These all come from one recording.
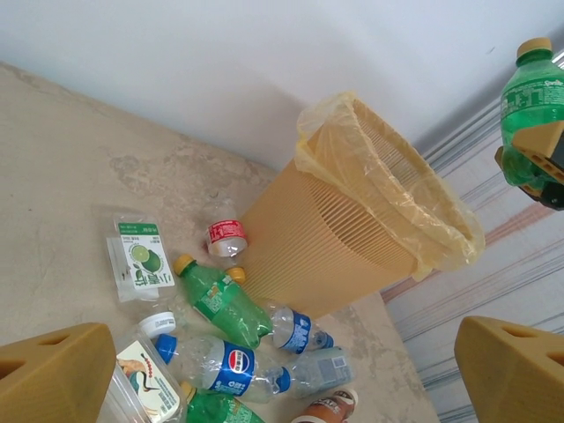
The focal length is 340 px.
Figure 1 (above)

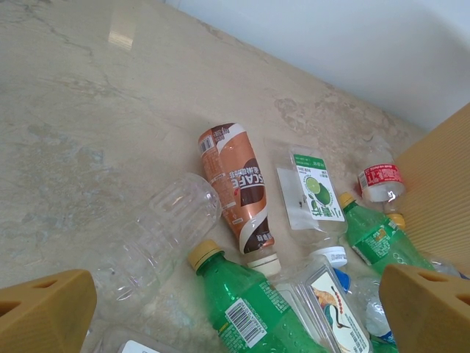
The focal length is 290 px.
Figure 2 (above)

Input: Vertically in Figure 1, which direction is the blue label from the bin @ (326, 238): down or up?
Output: down
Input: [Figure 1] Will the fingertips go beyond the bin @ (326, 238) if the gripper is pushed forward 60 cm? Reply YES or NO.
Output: YES.
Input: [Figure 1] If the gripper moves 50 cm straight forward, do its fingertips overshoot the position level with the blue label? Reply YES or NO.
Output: YES.
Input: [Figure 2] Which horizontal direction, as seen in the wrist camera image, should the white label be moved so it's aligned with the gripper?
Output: left
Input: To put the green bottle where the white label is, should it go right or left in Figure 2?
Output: right
